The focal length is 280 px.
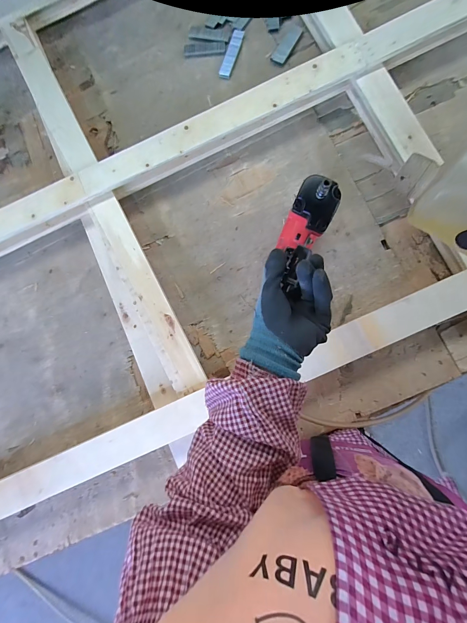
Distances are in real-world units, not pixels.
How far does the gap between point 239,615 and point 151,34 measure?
1.103 meters

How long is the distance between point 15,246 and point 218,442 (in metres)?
0.721

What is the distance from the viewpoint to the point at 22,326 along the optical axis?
2.165 feet

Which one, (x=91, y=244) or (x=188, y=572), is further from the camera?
(x=91, y=244)

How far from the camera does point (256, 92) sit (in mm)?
609

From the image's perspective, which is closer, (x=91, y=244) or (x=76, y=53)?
(x=91, y=244)

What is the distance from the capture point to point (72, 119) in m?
0.661

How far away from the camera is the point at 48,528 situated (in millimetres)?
589

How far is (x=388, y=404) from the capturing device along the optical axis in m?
0.582

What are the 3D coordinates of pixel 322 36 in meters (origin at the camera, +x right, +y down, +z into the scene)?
(0.214, -0.660, 0.660)

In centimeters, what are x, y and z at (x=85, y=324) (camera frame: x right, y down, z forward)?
(-35.0, 3.2, 64.8)

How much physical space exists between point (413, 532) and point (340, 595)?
0.105 meters

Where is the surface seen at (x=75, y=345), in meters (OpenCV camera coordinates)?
(-0.370, 0.081, 0.644)

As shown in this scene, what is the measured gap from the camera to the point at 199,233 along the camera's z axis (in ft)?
2.161

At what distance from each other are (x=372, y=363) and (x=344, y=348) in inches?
4.30

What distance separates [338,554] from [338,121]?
2.617 feet

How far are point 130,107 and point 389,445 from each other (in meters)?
1.522

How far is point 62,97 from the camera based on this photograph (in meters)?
0.664

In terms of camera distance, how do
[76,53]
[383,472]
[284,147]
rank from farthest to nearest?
[76,53] > [284,147] > [383,472]

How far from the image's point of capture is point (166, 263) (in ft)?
2.154

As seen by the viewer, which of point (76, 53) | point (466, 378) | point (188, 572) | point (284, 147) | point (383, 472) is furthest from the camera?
point (466, 378)

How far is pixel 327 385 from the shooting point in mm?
594
